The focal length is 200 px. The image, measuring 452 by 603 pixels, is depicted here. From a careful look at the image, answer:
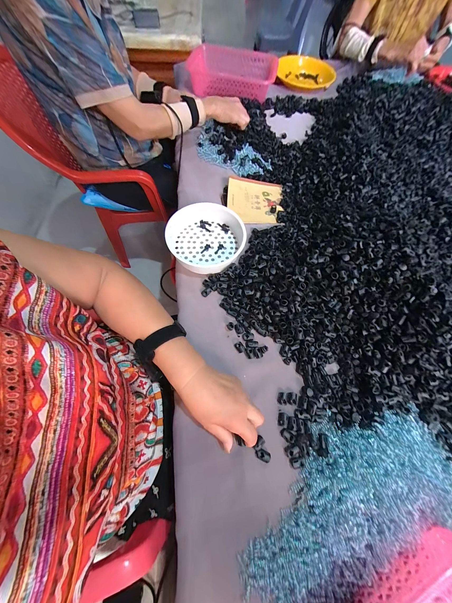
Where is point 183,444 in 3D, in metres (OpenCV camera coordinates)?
(-0.068, 0.226, 0.314)

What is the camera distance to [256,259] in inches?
16.01

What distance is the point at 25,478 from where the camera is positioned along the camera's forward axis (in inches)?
6.73

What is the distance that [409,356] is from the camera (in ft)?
1.07

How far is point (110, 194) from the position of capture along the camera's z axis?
0.70 m

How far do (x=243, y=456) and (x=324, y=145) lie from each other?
0.74 meters

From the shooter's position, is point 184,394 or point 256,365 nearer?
point 184,394

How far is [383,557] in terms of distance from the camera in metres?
0.26

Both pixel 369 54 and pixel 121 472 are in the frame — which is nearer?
pixel 121 472

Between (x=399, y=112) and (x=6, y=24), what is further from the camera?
(x=399, y=112)

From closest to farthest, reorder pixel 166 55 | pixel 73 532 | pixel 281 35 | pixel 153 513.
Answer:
pixel 73 532, pixel 153 513, pixel 166 55, pixel 281 35

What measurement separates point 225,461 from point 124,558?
194 millimetres

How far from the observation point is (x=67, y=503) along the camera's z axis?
175mm

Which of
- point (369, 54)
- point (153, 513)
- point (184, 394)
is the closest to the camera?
point (184, 394)

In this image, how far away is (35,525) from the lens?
0.16 m

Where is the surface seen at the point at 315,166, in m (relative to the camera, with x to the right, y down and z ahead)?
(0.238, -0.357, 0.525)

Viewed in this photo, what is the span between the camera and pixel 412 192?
493 millimetres

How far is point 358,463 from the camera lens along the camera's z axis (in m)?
0.29

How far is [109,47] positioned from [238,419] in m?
0.84

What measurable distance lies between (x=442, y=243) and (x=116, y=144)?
2.850 feet

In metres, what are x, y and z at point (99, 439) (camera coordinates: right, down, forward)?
(-0.135, 0.147, 0.212)

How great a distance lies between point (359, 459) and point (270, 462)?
128 mm

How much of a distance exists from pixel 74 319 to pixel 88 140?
62.8 cm
